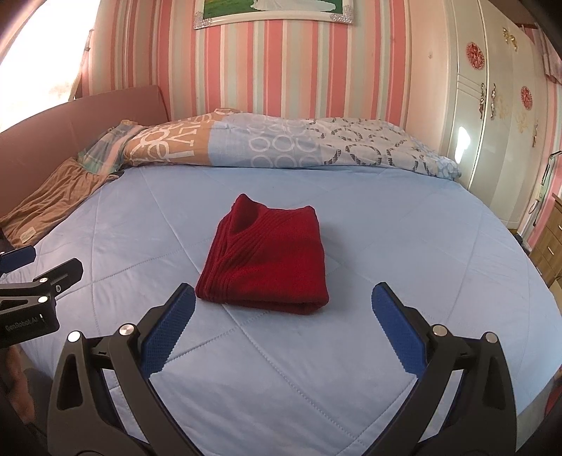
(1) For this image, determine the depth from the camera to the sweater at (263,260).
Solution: 37.5 centimeters
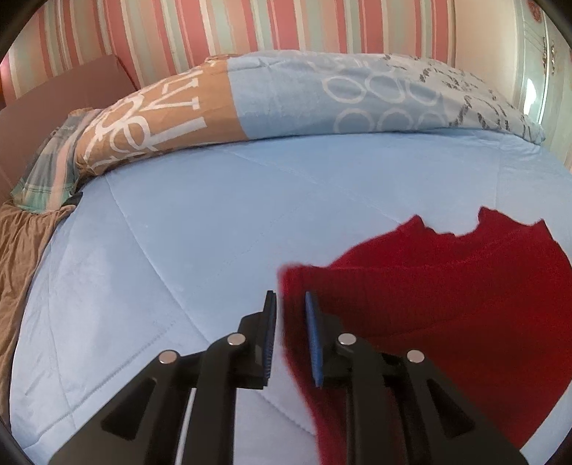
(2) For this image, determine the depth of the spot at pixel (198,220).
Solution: 31.2 centimeters
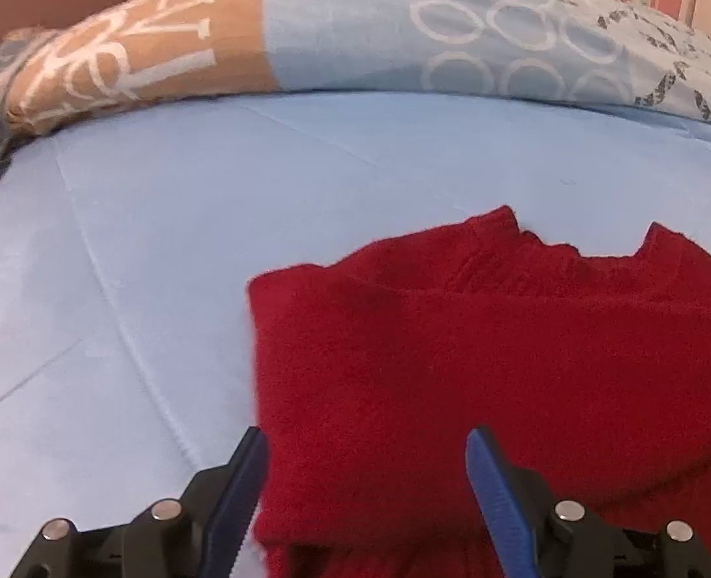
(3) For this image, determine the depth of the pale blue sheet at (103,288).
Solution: 26.6 centimeters
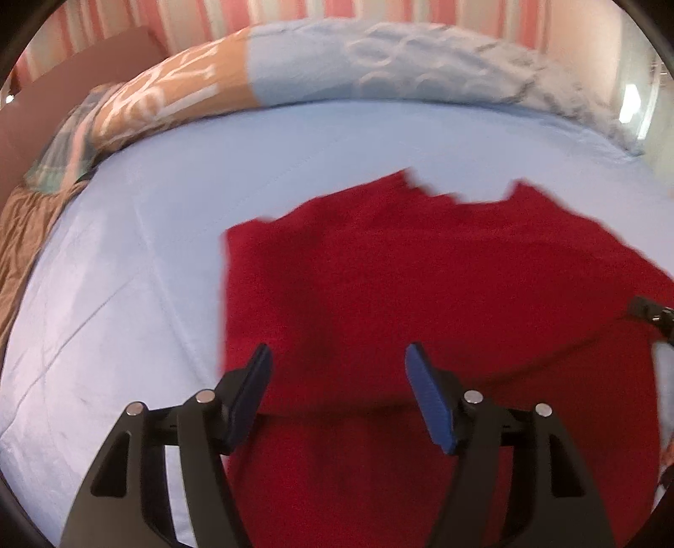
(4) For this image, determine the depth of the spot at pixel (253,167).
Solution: 29.6 centimeters
